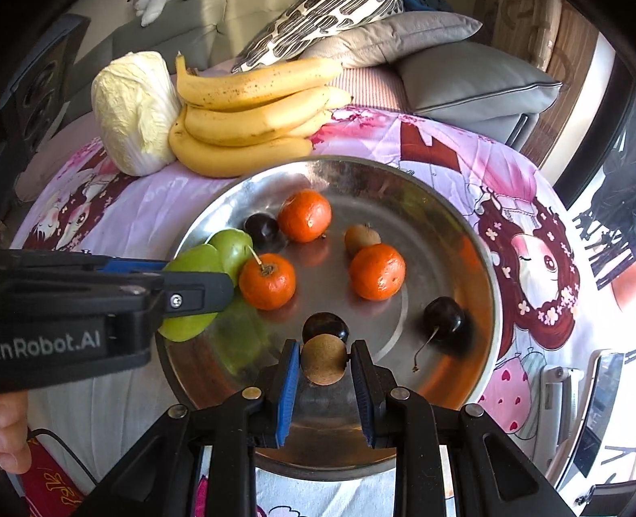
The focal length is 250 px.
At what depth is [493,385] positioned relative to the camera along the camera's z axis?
0.126 metres

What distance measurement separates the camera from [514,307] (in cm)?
15.5

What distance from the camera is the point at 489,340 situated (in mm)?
118

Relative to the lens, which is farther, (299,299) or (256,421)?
(299,299)

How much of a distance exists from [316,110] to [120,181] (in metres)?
0.284

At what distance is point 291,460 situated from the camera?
0.093 metres

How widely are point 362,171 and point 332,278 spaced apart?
9.6cm

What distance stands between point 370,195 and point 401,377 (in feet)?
0.482

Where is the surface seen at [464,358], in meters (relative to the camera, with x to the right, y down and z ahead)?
(0.093, 0.061, 0.127)

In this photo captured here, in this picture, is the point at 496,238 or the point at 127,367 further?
the point at 496,238

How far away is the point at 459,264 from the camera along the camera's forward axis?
16.4cm

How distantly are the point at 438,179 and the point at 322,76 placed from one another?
0.537ft

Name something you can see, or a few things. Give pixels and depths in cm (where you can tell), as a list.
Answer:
- dark cherry (325, 325): 13.7 cm
- round metal tray (438, 206): 17.7 cm
- napa cabbage (134, 114)
- small brown fruit (324, 360): 10.5 cm

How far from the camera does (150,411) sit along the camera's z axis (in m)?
0.118

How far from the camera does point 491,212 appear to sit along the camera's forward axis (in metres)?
0.211

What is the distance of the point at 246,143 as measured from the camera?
224 mm

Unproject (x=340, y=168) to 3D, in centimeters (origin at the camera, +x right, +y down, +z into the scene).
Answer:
(1.9, -7.8, 20.3)

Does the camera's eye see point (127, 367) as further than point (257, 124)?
No
